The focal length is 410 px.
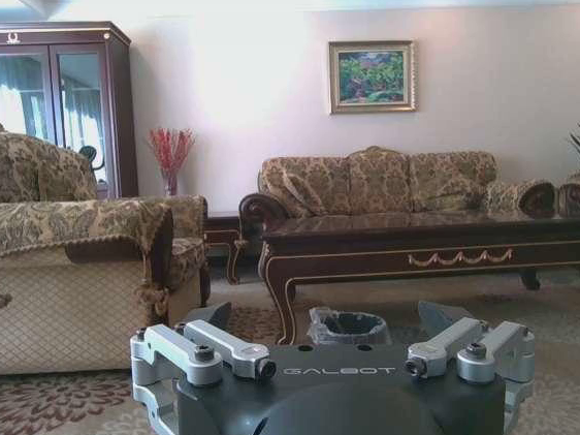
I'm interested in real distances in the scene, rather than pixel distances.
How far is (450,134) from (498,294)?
1.873m

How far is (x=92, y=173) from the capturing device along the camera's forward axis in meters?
2.391

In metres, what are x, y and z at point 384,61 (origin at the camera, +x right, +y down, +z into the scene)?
(0.873, -1.439, 3.716)

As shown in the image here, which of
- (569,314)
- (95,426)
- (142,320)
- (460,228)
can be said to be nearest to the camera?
(95,426)

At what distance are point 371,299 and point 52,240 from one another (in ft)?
5.755

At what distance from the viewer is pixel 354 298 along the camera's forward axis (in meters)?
2.528

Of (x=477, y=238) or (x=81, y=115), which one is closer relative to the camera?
(x=477, y=238)

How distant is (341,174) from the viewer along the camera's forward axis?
3.498m

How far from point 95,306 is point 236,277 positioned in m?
1.578

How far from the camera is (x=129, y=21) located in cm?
370.7

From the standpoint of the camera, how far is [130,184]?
361.2 cm

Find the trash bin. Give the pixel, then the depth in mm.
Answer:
[350,327], 1378 mm

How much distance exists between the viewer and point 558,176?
3739 mm

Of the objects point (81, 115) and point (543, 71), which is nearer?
point (81, 115)

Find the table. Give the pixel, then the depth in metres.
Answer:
[458, 255], 1.729 metres

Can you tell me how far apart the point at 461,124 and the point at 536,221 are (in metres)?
2.317

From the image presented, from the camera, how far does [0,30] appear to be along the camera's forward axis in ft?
10.670

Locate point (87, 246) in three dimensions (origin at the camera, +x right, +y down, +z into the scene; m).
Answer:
(-0.669, 0.096, 1.366)

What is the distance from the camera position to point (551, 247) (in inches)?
67.98
